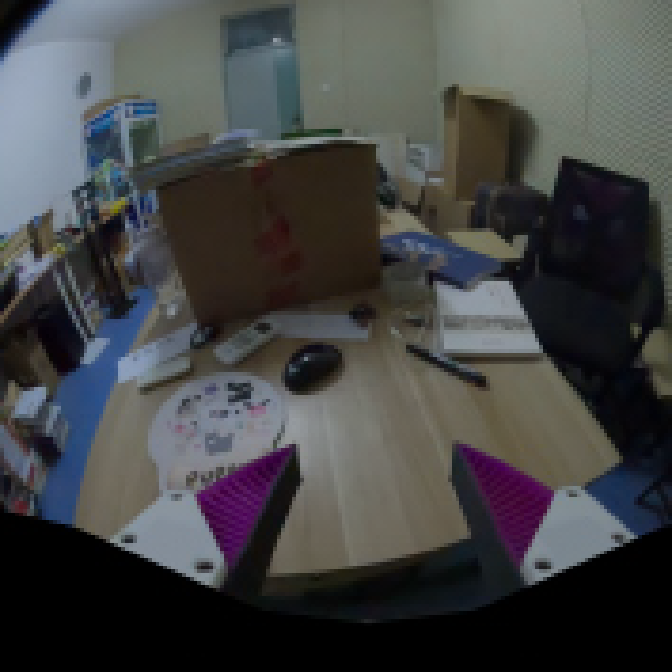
If you measured from the camera, would the surface at (457,282) or the surface at (430,55) be closer? Tell me briefly.
Answer:
Closer: the surface at (457,282)
What is the distance between the camera and the patterned round disc (centimeters)? Tell me briefly.
Answer:
I'd estimate 46.6 centimetres.
What's the camera depth reading for the large cardboard box near (263,222) (centimeters)? Tell me briefly.
Answer:
Its depth is about 58.1 centimetres.
